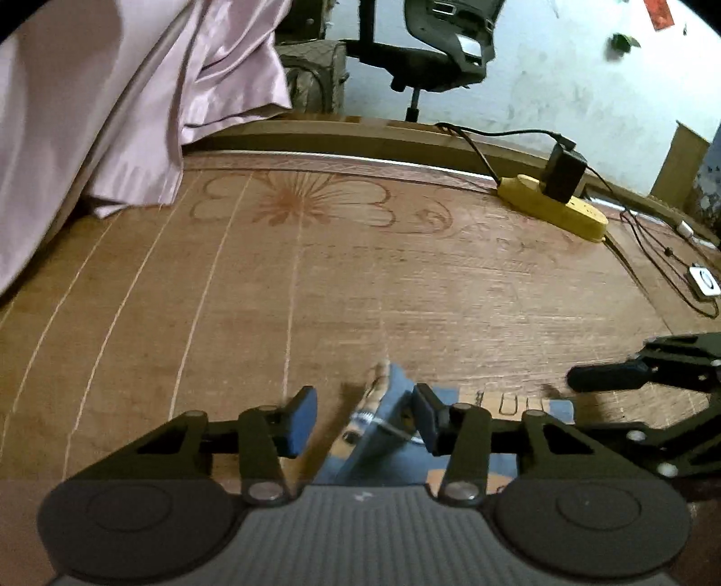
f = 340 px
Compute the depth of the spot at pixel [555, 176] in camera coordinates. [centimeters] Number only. 34.7
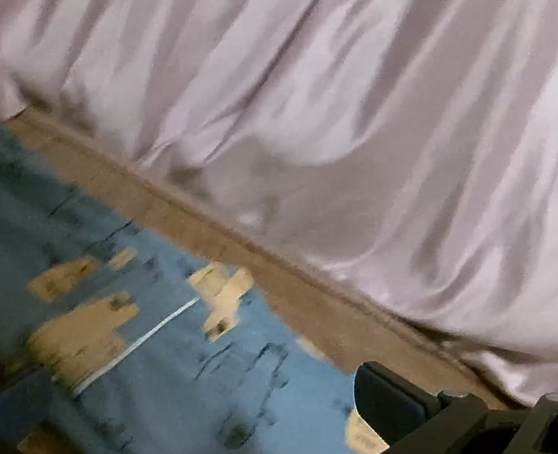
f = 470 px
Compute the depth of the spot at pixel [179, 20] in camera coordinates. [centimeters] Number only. 47.4
